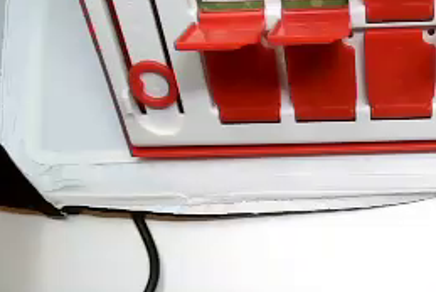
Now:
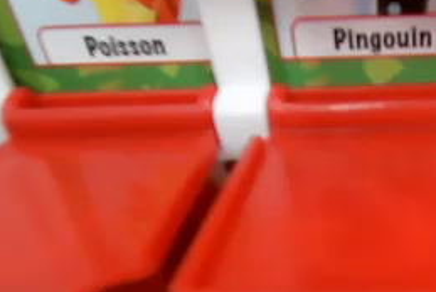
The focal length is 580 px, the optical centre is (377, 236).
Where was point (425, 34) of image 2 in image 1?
out of view
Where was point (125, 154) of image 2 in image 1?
[239, 25]
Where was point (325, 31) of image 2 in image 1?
out of view
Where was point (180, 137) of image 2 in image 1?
[254, 21]
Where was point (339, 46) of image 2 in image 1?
out of view
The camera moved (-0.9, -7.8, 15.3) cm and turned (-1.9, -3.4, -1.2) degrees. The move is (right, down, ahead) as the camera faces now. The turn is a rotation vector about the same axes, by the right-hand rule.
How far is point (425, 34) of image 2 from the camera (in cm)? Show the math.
Match in image 1: out of view, so can't triangulate
Estimated depth: about 6.6 cm
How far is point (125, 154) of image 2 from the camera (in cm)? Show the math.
Match in image 1: (239, 25)
Lens distortion: small
Without the rotation = (239, 25) rotated by (1.9, 3.4, 1.2) degrees = (278, 3)
Parallax in x = 278 - 125 = 153 px
Pixels from centre = 278 - 377 = -99 px
Depth = (focal length * move right - pixels from centre * move ahead) / parallax = (580 * (-0.9) - (-99) * 15.3) / 153 = (-522 - (-1514.7)) / 153 = 992.7 / 153 = 6.5 cm
